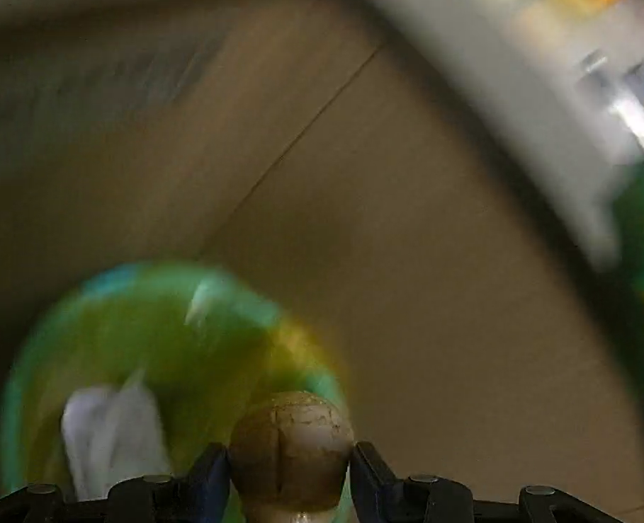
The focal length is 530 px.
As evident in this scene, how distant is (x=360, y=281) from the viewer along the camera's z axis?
0.46 m

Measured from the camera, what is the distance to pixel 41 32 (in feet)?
0.51

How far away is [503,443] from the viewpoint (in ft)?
1.49

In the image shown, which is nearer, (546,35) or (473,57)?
(473,57)

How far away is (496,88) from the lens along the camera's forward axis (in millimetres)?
323

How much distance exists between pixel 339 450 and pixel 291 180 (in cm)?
33.4

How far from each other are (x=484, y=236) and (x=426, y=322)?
0.325 feet

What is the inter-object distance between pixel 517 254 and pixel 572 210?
61mm

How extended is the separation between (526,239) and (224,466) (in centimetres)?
31.2

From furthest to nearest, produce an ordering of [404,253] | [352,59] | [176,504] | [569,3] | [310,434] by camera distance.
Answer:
[569,3] → [404,253] → [352,59] → [310,434] → [176,504]

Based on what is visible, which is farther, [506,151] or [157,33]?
[506,151]

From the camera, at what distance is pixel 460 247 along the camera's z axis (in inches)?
16.04

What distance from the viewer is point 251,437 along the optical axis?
13.1cm

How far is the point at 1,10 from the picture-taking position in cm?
13.1

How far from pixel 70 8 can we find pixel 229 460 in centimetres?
15.8

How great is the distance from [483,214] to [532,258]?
0.164 feet

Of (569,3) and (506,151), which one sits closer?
(506,151)

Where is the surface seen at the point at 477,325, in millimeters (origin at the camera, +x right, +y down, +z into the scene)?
(131, 51, 429)

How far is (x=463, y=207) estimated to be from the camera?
390mm

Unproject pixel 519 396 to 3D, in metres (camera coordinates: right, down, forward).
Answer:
(0.175, 0.114, 0.431)

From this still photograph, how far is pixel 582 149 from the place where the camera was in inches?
12.25

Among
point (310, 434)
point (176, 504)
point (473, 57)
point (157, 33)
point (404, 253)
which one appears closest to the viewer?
point (176, 504)

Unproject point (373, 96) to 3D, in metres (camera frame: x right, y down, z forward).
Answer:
(0.039, -0.123, 0.379)
